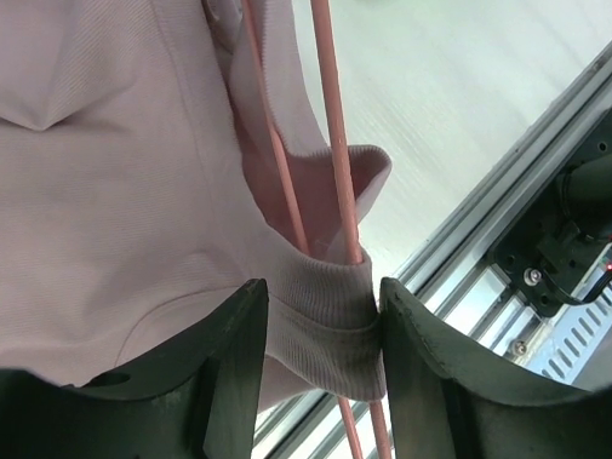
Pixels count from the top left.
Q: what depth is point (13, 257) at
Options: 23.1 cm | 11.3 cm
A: 23.1 cm
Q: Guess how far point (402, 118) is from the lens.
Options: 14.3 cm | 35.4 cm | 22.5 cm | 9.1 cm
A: 35.4 cm
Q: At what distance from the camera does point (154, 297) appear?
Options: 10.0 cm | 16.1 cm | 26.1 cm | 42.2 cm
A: 26.1 cm
